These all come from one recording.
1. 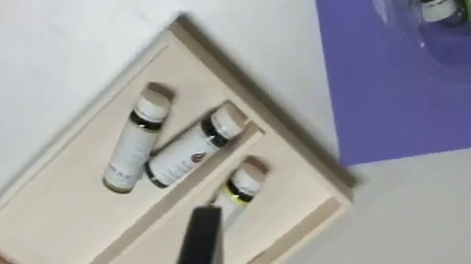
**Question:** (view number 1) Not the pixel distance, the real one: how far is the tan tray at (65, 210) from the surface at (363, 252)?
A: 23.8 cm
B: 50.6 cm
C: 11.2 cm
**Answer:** A

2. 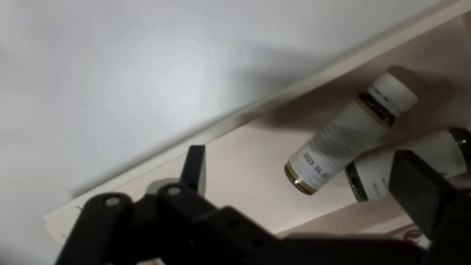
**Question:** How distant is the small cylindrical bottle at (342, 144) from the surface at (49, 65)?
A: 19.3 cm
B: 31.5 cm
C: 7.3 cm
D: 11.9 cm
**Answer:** A

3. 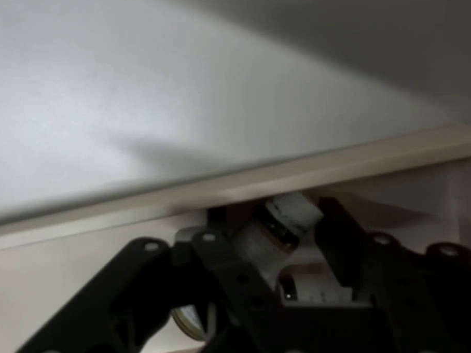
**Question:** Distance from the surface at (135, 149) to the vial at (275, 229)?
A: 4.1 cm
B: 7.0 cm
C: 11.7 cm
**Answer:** B

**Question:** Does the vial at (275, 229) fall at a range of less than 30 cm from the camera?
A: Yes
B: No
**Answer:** A

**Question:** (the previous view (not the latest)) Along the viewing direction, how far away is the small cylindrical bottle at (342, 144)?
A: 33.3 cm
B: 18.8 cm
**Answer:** B

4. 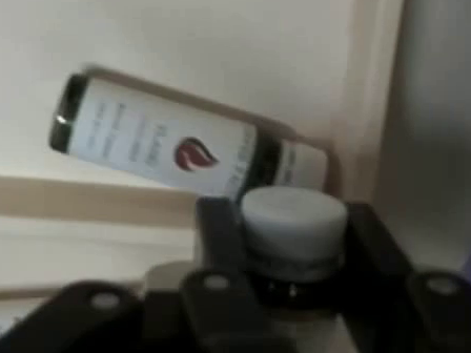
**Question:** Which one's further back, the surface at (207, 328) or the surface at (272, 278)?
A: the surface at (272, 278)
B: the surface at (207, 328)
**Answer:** A

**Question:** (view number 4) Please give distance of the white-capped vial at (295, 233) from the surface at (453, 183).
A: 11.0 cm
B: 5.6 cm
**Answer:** A

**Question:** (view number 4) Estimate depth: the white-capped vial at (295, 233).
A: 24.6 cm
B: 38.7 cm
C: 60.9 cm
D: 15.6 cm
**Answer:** D

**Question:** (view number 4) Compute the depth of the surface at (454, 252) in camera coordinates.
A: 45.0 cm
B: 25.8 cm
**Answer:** B

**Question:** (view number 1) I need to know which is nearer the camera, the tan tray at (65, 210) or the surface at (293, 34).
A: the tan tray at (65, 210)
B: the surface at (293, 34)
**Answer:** B

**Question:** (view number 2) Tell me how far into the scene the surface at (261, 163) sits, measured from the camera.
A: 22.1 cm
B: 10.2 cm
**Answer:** A

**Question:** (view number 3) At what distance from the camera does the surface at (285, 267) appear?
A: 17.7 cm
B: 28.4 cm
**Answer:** A

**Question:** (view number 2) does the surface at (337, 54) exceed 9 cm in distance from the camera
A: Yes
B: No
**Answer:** A

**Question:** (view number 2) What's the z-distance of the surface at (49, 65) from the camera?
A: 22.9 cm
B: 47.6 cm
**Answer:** A

